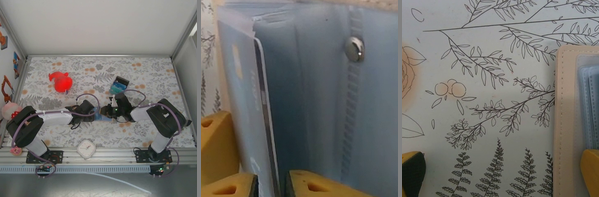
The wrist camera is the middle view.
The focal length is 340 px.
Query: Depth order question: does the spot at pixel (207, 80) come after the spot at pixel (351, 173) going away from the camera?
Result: yes
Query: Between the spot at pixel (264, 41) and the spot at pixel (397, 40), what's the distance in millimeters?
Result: 34 millimetres
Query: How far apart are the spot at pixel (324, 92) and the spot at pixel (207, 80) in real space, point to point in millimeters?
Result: 101 millimetres
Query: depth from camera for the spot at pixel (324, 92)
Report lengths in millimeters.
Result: 102 millimetres
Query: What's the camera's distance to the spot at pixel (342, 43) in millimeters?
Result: 96 millimetres
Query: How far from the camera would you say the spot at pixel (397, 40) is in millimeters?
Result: 83 millimetres
